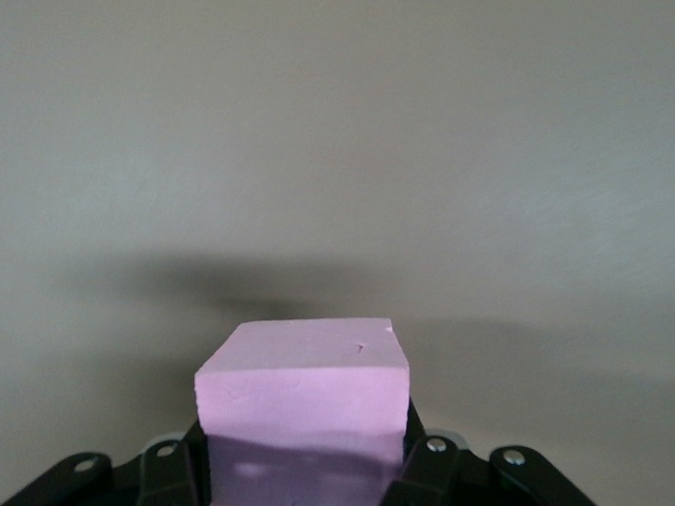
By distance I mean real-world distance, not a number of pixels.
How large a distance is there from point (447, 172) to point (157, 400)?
28.5 centimetres

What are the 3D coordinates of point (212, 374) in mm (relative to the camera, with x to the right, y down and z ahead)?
(-38, 35, 120)

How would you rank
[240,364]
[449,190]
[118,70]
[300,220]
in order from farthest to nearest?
[118,70], [300,220], [449,190], [240,364]

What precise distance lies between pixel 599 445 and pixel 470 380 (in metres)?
0.092

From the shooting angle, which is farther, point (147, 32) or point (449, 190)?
point (147, 32)

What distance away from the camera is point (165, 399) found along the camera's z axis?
0.326 m

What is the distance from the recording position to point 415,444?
11.6 centimetres

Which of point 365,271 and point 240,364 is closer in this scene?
point 240,364

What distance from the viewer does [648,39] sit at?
0.844ft

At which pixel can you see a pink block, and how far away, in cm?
(304, 394), 12.4 cm

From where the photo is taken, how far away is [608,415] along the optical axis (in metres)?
0.268

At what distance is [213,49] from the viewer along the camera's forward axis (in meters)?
0.310

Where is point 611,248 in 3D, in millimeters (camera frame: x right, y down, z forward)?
(177, -4, 265)

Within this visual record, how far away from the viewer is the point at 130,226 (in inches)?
12.87

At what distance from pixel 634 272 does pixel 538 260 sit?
59mm

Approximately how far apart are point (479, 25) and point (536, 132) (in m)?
0.083

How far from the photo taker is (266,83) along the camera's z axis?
0.998 ft

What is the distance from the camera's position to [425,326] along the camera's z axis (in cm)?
28.9
